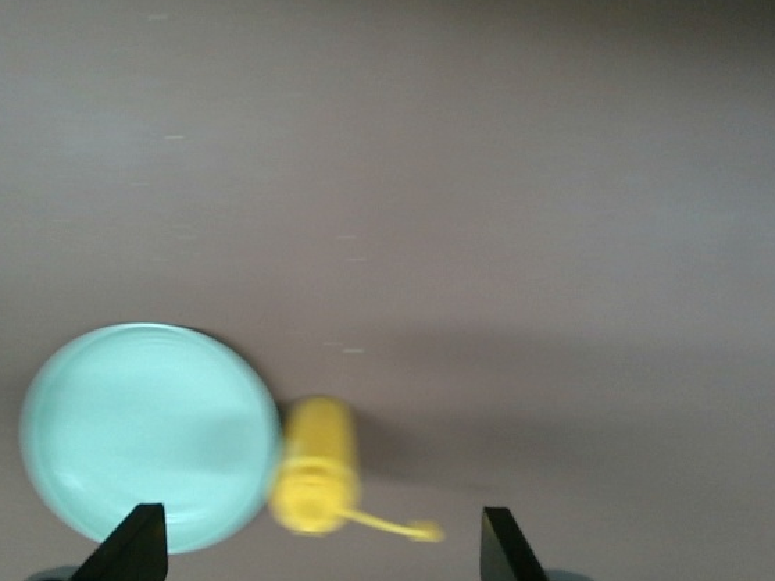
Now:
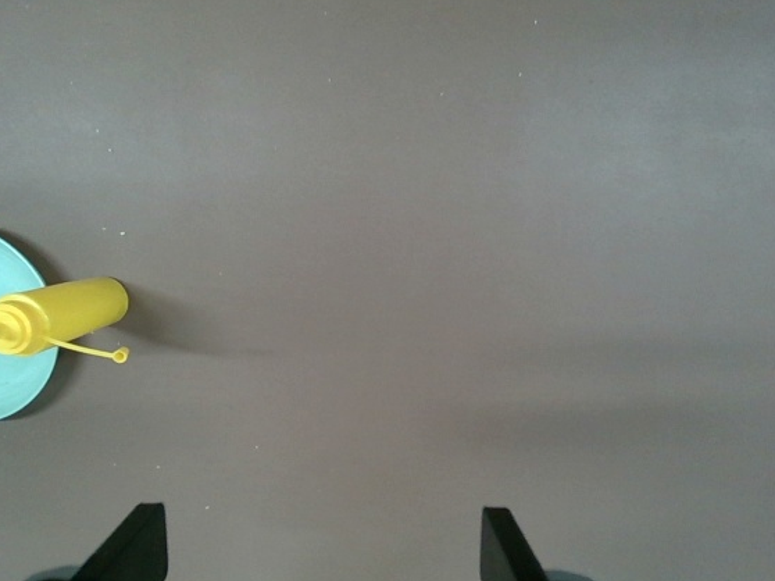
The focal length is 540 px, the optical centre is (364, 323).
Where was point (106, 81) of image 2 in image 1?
[365, 185]
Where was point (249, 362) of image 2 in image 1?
[468, 499]
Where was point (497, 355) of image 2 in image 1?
[725, 508]
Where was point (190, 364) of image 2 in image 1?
[404, 498]
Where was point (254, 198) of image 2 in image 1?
[506, 327]
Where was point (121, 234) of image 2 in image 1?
[352, 351]
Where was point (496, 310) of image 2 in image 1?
[731, 463]
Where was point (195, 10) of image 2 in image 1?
[477, 123]
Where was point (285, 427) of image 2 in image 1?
hidden
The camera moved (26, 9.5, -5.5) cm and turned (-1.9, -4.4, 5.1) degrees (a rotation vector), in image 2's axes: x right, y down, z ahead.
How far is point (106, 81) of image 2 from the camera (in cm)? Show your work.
Same point in image 1: (365, 185)
Lens distortion: small
With the camera's turn undone = (365, 185) rotated by (1.9, 4.4, -5.1) degrees = (393, 164)
Shift in x = 393 - 106 = 287 px
Pixels from centre = 393 - 364 = 29 px
Depth = (focal length * move right - pixels from centre * move ahead) / shift = (540 * 26 - 29 * (-5.5)) / 287 = (14040 - (-159.5)) / 287 = 14199.5 / 287 = 49.5 cm
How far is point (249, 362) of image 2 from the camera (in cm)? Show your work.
Same point in image 1: (468, 499)
Lens distortion: small
With the camera's turn undone = (468, 499) rotated by (1.9, 4.4, -5.1) degrees = (525, 471)
Shift in x = 525 - 249 = 276 px
Pixels from centre = 525 - 364 = 161 px
Depth = (focal length * move right - pixels from centre * move ahead) / shift = (540 * 26 - 161 * (-5.5)) / 276 = (14040 - (-885.5)) / 276 = 14925.5 / 276 = 54.1 cm
